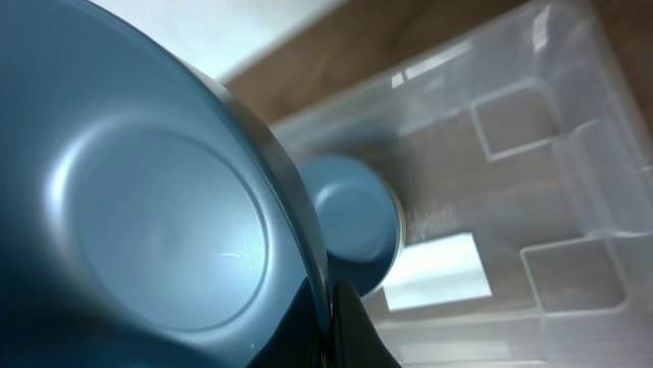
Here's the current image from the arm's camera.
| depth reading for pixel (610, 295) | 31.0 centimetres |
| further back: pixel (593, 317) or pixel (444, 21) | pixel (444, 21) |
| nearest pick (pixel (17, 305), pixel (331, 75)) | pixel (17, 305) |
